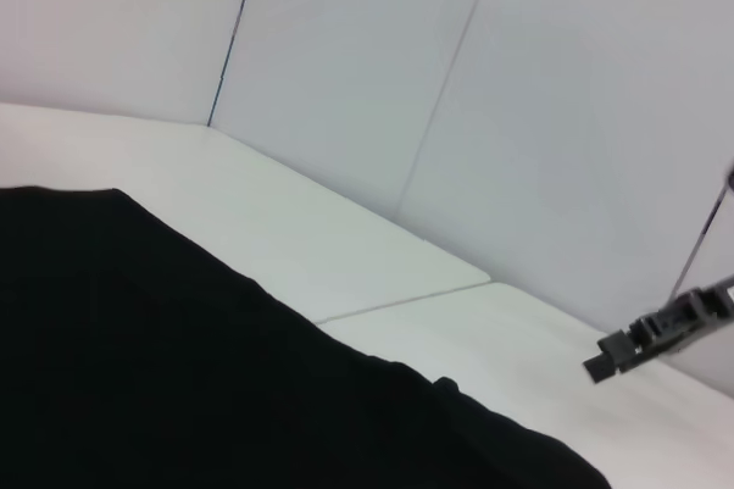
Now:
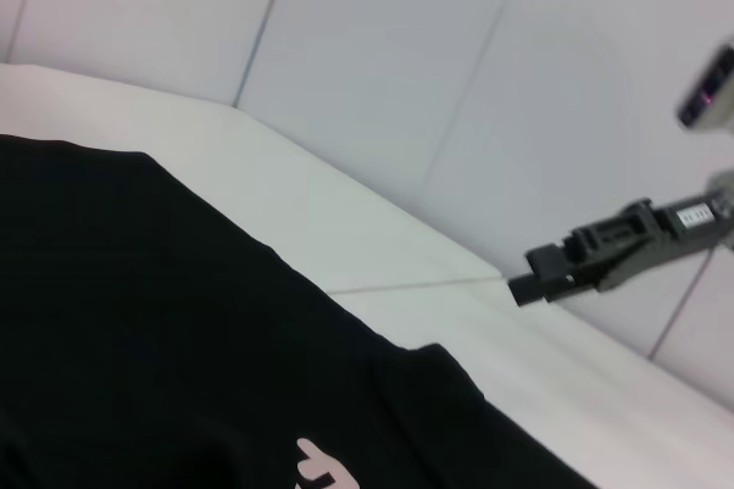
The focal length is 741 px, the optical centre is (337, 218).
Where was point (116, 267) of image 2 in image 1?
[96, 323]
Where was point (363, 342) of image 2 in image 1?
[357, 374]
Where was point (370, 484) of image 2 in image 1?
out of view
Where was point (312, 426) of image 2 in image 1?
[311, 478]
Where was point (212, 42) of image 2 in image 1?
[181, 62]
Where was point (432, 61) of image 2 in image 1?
[405, 67]
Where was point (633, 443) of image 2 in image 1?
[637, 451]
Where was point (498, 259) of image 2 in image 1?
[487, 262]
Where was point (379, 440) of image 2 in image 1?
[381, 485]
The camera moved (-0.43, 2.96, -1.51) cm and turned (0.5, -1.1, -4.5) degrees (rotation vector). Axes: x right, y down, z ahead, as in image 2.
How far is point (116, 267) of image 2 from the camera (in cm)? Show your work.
Match in image 1: (96, 323)
Lens distortion: small
Corrected for the turn = (96, 323) rotated by (-0.5, 1.1, 4.5) degrees = (104, 310)
Shift in y = 310 − 267 = 43 px
Pixels from centre = 310 − 218 = 92 px
Depth = (focal length × move down − pixels from centre × move ahead) / shift = (741 × 2.96 − 92 × (-1.51)) / 43 = (2193.36 − (-138.92)) / 43 = 2332.28 / 43 = 54.2 cm
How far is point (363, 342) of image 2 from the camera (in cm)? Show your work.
Match in image 1: (357, 374)
Lens distortion: small
Corrected for the turn = (357, 374) rotated by (-0.5, 1.1, 4.5) degrees = (359, 382)
Shift in y = 382 − 342 = 40 px
Pixels from centre = 382 − 218 = 164 px
Depth = (focal length × move down − pixels from centre × move ahead) / shift = (741 × 2.96 − 164 × (-1.51)) / 40 = (2193.36 − (-247.64)) / 40 = 2441 / 40 = 61.0 cm
